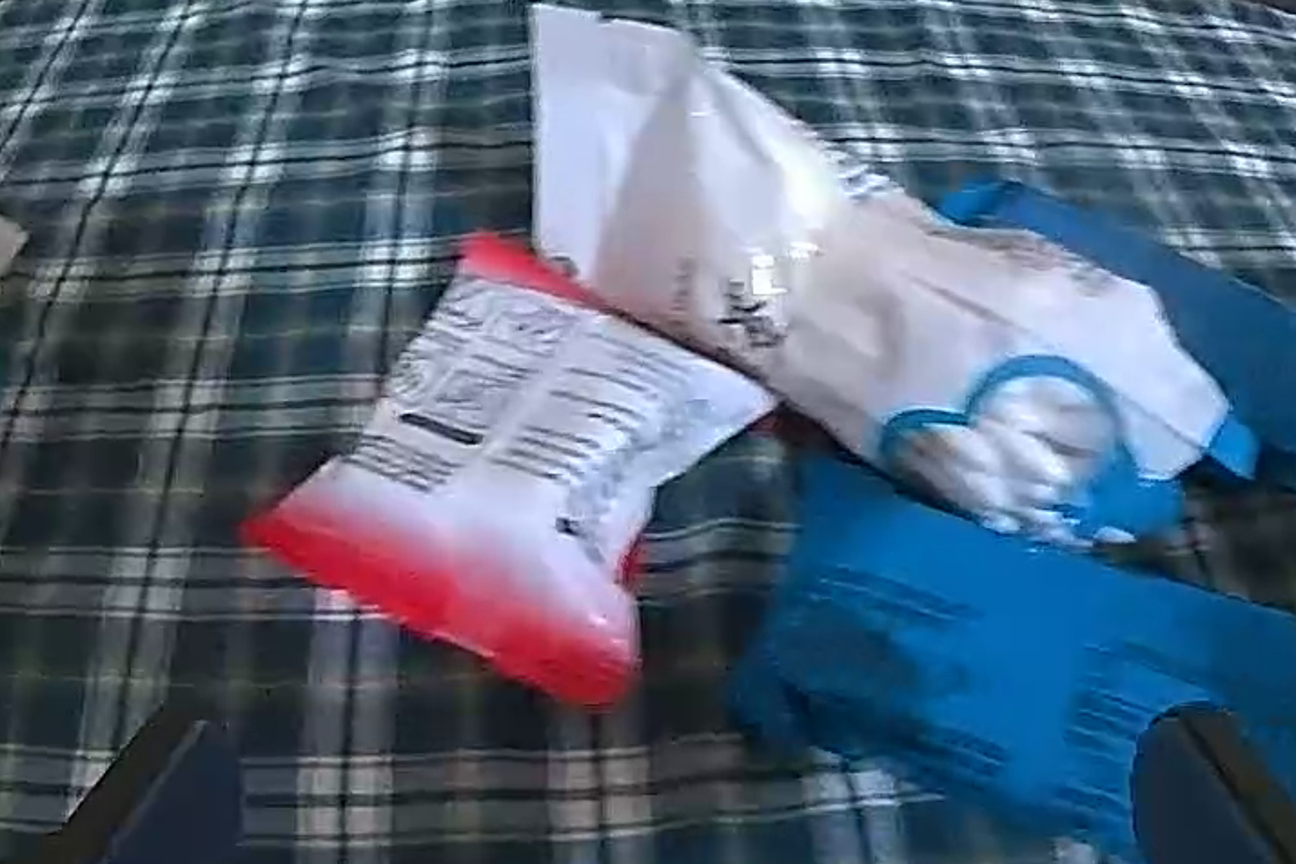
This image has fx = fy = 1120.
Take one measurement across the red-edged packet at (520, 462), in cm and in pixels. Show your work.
Physical size ≈ 6.1 cm
Endpoints: (421, 633), (608, 313)
Size in the image = √((608 − 421)² + (633 − 313)²) = 371 px
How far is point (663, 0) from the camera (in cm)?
30.9
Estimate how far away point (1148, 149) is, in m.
0.28
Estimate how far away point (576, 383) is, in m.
0.18
